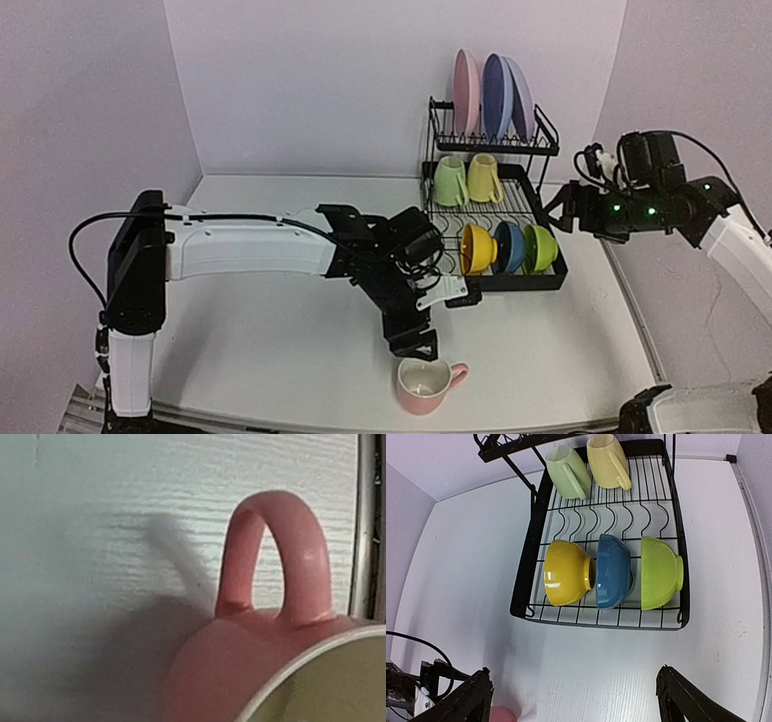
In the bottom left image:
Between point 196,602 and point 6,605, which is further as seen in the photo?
point 196,602

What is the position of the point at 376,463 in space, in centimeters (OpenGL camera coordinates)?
(9.0, 5.2, -22.3)

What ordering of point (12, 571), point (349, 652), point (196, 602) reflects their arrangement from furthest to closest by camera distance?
1. point (196, 602)
2. point (12, 571)
3. point (349, 652)

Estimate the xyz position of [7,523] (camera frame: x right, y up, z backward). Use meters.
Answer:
(-0.072, 0.021, -0.182)

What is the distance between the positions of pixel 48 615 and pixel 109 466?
65 mm

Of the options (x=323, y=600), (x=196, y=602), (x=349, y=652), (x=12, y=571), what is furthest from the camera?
(x=196, y=602)

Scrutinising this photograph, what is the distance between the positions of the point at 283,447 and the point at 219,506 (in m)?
0.04

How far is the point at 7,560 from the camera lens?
0.599 feet

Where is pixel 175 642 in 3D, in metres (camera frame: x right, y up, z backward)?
(-0.007, -0.027, -0.203)

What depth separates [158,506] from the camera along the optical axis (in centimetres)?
19.7

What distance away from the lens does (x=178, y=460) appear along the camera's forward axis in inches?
7.79

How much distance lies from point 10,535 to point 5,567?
0.042 feet

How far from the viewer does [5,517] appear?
0.18 metres

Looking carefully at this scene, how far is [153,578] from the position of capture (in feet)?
0.65

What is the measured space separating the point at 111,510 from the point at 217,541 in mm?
47

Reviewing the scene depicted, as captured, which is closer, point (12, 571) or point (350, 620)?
point (350, 620)

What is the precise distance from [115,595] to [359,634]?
4.37 inches

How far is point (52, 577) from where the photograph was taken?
0.19 m

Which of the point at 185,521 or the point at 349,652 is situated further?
the point at 185,521

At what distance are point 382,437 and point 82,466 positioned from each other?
0.14 metres

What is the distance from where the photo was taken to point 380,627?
0.367 ft

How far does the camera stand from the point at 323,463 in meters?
0.22

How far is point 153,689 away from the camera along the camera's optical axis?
0.663 ft
